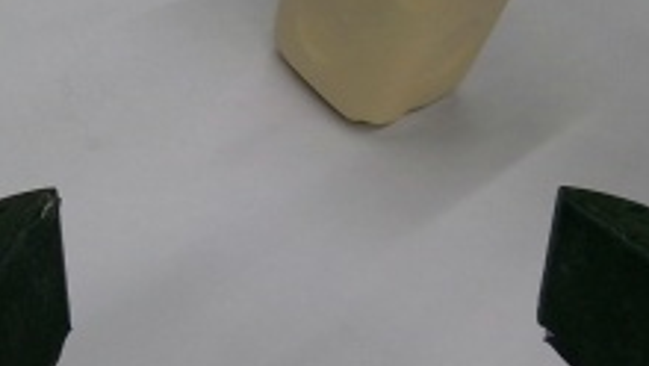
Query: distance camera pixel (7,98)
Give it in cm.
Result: 28.3 centimetres, roughly.
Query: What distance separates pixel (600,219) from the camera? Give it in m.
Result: Its depth is about 0.093 metres.
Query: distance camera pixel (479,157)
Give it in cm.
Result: It's about 32.1 centimetres away.
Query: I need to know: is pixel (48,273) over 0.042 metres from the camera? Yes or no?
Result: Yes.
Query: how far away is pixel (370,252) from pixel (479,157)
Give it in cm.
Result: Estimated: 8.5 centimetres.
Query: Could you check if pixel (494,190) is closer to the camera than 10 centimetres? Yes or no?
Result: No.
